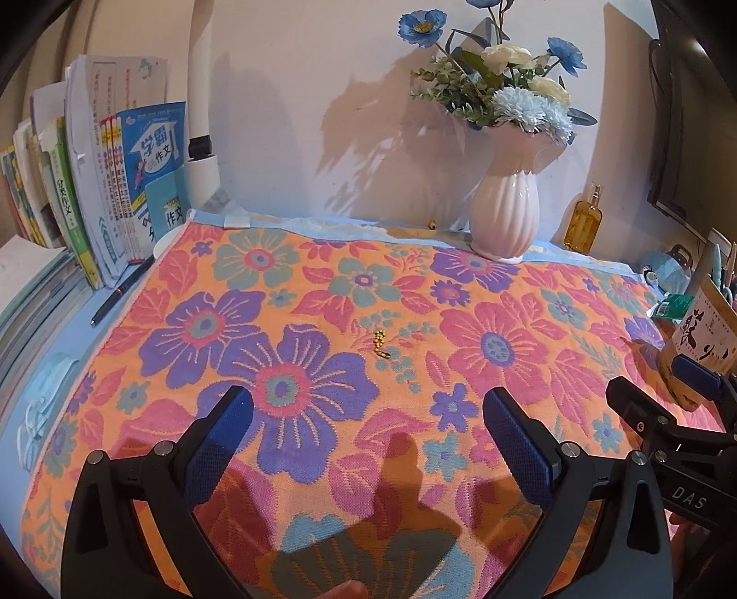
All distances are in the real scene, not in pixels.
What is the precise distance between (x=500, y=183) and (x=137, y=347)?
39.7 centimetres

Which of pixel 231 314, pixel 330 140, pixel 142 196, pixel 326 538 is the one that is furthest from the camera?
pixel 330 140

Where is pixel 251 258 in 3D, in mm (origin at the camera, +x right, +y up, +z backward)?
(-121, 52, -283)

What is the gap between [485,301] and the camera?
25.6 centimetres

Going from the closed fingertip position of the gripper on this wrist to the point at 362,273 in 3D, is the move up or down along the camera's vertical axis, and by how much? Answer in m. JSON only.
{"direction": "up", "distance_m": 0.069}

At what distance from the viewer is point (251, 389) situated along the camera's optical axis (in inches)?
6.47

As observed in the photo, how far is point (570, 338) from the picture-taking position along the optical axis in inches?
8.63

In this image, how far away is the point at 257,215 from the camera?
1.170 ft

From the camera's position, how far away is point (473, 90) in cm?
24.3

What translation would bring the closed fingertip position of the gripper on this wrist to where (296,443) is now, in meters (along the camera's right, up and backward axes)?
(-0.037, -0.040, -0.010)

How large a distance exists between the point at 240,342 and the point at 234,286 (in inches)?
3.01

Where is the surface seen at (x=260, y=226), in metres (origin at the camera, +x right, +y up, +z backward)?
(-0.130, 0.100, -0.325)

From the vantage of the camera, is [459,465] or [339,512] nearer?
[339,512]

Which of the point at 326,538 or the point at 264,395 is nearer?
the point at 326,538

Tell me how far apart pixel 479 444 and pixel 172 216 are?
1.540ft

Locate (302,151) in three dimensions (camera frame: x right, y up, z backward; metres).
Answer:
(-0.090, 0.222, -0.355)

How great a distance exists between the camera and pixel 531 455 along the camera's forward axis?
66mm

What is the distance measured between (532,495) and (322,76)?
0.446 meters

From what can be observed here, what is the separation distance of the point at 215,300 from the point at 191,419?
0.121 m

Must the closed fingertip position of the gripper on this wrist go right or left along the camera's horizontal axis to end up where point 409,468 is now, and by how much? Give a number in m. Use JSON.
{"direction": "right", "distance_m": 0.024}

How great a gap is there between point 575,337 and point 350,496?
245 millimetres

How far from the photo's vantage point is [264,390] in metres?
0.166

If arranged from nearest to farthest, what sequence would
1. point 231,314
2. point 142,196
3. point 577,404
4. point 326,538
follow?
point 326,538 < point 577,404 < point 231,314 < point 142,196

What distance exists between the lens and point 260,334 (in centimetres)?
20.4

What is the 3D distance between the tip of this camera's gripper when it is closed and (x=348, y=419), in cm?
4.1

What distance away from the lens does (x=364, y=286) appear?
0.856ft

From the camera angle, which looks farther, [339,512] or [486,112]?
[486,112]
